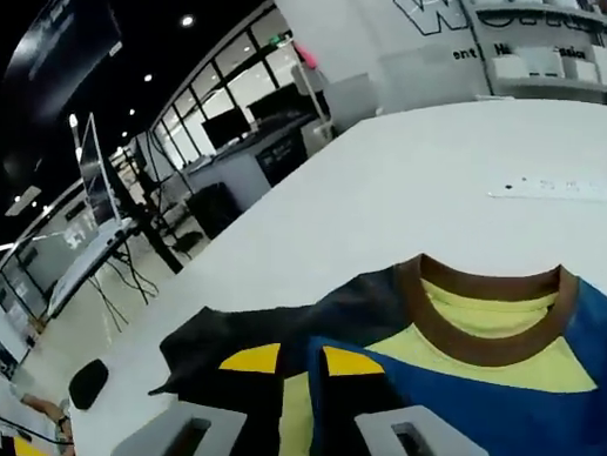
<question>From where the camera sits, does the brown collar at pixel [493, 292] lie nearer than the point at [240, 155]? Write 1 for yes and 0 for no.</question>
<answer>1</answer>
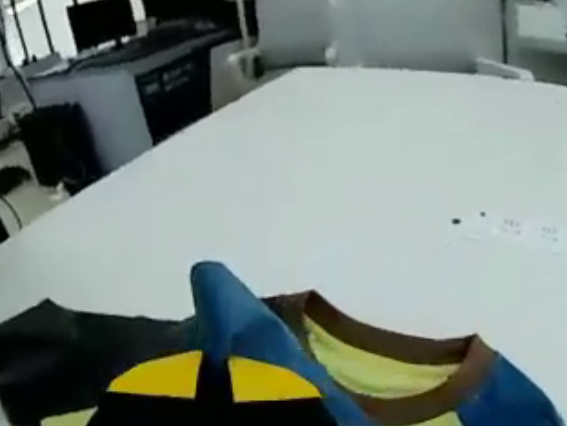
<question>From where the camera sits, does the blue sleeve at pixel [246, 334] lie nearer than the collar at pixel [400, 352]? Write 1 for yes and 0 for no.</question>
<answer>1</answer>
